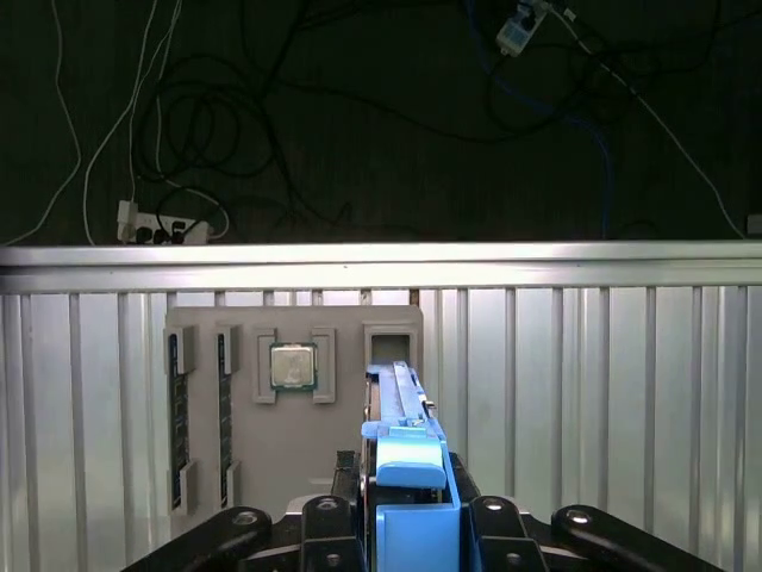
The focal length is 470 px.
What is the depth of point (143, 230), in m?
1.183
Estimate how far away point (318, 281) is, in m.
0.388
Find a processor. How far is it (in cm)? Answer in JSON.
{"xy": [293, 366], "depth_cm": 36.9}
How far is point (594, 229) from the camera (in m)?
1.244
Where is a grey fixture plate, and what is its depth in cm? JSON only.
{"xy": [286, 441], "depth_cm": 38.3}
